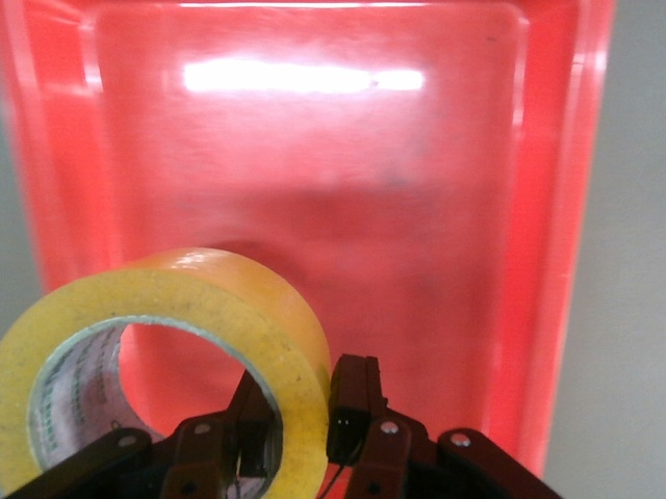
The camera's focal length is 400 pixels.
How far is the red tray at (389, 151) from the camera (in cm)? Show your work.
True size ≈ 25.9 cm
Edge pixels: (34, 236), (577, 236)
Size in pixels = 577 - 34 = 543 px
Depth = focal length × true size / size in pixels = 400 × 25.9 / 543 = 19.1 cm
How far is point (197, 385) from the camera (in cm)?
23.8
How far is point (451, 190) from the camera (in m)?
0.21
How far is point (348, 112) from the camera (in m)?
0.20
